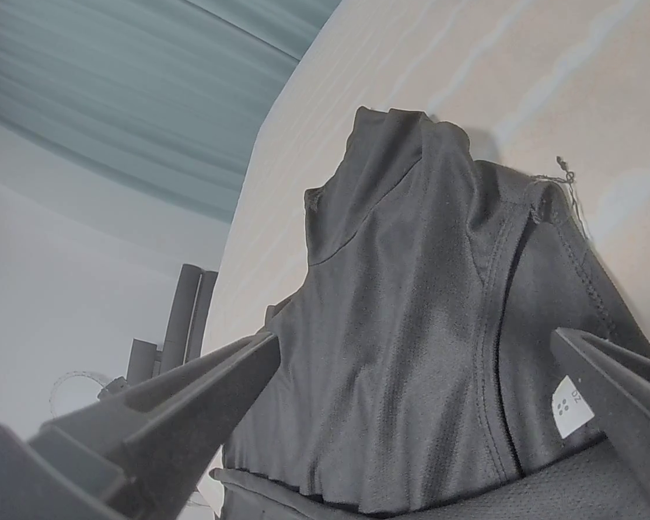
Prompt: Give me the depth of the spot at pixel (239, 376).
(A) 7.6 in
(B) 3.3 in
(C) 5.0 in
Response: B

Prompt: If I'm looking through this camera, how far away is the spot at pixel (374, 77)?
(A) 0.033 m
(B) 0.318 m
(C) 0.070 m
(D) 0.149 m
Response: B

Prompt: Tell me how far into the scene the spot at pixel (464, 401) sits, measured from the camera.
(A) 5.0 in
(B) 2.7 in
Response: A

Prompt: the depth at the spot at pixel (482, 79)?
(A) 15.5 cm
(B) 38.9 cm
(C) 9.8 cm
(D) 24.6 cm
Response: A

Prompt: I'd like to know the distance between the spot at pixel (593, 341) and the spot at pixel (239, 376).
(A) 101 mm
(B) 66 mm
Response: A

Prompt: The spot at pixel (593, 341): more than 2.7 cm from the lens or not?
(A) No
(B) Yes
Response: B

